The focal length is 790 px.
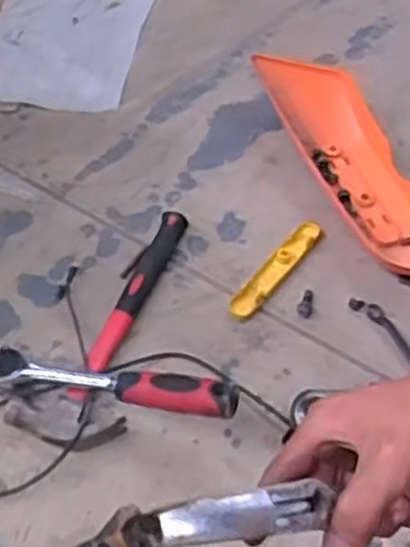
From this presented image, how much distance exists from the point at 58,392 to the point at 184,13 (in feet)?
2.12

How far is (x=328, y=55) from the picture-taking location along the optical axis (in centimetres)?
109.6

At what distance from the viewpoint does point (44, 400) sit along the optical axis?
0.72 metres

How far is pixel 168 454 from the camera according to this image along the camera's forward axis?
70.9cm

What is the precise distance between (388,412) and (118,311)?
377 millimetres

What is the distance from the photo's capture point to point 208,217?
88.1 cm

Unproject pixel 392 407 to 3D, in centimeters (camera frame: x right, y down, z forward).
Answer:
(9.6, 6.8, 44.0)

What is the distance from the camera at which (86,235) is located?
0.86 m

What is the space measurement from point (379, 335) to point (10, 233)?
395mm

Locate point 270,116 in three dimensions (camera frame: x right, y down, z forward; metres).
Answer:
(0.082, -0.194, 0.980)

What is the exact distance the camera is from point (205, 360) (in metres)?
0.77

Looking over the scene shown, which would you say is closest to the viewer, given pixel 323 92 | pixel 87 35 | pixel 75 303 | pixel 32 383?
pixel 32 383

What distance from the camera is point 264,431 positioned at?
722mm

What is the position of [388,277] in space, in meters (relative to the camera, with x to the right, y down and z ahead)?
(0.181, 0.001, 0.825)

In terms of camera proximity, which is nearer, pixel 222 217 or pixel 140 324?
pixel 140 324

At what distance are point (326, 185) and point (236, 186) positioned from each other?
10.0 cm

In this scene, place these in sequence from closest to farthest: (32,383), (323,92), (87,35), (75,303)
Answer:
1. (32,383)
2. (75,303)
3. (323,92)
4. (87,35)

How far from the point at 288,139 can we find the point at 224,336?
0.28 meters

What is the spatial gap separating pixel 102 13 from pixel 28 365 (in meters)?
0.61

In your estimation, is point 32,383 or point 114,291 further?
point 114,291

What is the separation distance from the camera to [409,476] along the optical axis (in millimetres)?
412

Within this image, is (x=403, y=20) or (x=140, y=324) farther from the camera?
(x=403, y=20)

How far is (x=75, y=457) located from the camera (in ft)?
2.29
